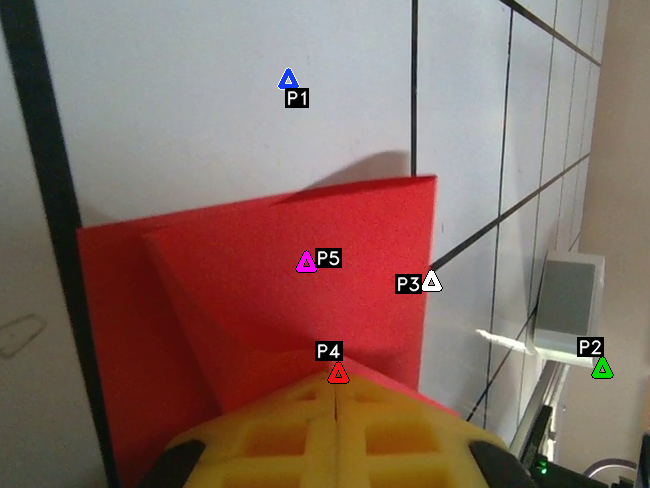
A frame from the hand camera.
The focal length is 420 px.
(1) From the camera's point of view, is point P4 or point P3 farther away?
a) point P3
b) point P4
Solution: a
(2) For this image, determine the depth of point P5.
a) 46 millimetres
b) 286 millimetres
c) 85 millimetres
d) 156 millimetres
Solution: c
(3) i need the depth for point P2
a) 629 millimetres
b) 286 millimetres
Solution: a
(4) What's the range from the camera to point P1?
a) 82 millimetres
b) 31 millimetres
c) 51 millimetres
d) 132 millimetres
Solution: a
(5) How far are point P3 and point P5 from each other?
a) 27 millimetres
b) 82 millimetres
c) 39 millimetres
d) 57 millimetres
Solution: b
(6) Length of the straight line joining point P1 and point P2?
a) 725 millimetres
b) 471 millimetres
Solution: a
